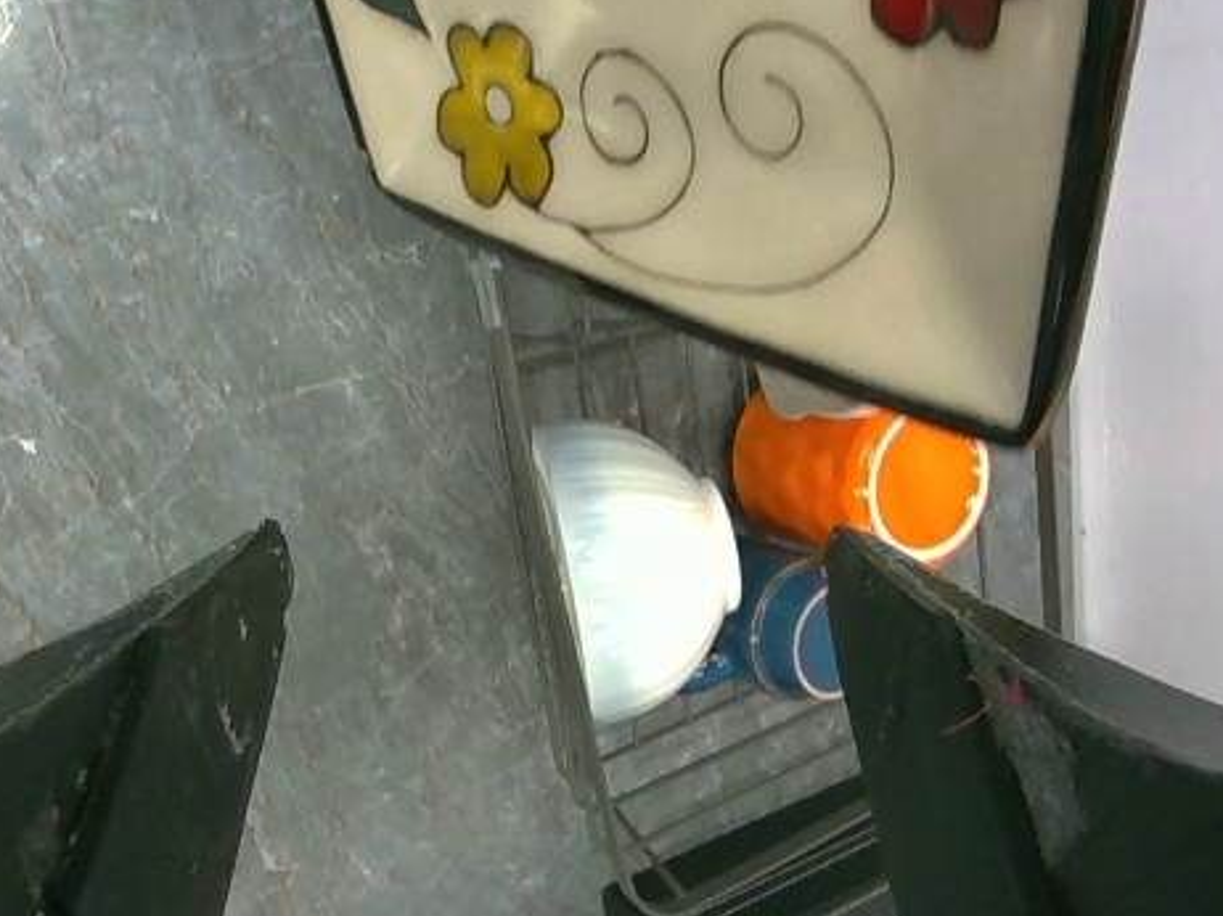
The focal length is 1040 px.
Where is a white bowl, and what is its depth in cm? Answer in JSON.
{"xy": [641, 528], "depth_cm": 36.5}
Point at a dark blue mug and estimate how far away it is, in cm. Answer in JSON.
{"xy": [776, 639], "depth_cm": 42.9}
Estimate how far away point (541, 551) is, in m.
0.382
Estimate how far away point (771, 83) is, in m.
0.185
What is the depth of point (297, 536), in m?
0.427
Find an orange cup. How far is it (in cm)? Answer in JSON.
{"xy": [888, 475], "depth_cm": 43.5}
